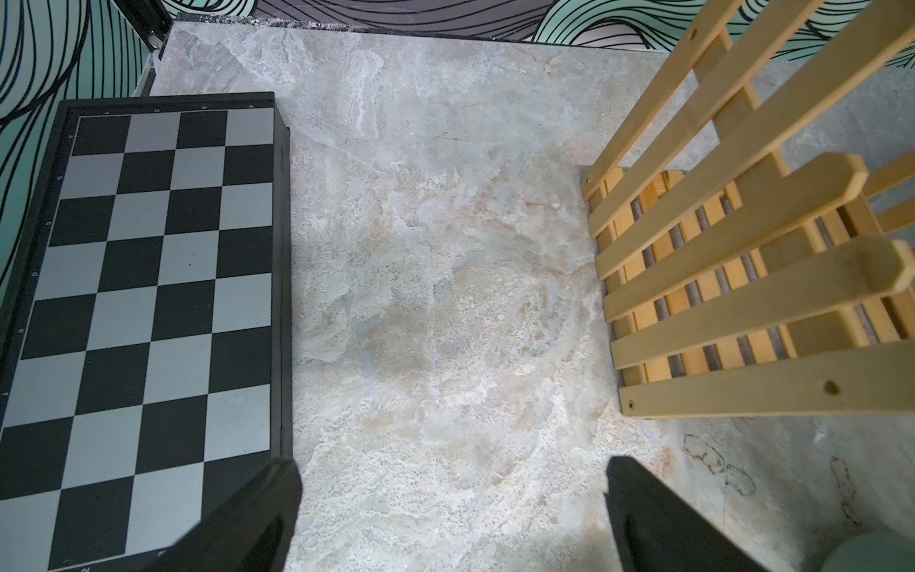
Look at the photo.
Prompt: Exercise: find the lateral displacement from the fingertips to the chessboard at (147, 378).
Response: 18.4 centimeters to the left

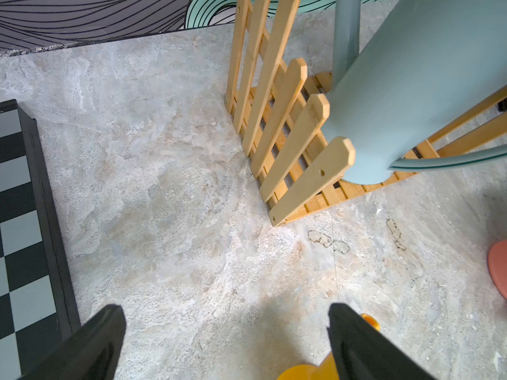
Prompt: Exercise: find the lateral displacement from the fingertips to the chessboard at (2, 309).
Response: 21.2 centimeters to the left

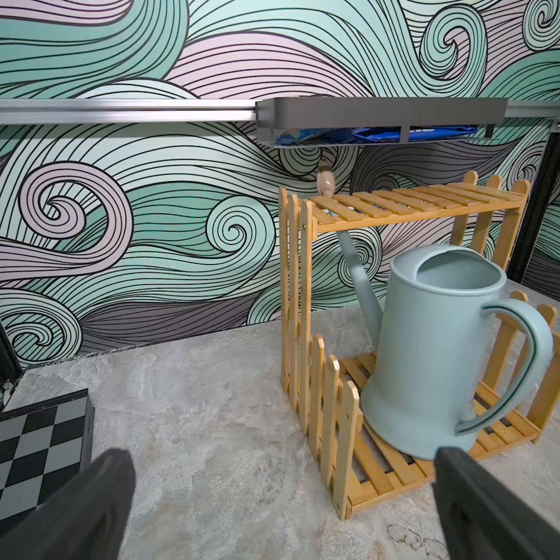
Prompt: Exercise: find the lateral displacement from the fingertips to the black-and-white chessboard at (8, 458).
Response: 31.5 centimeters to the left

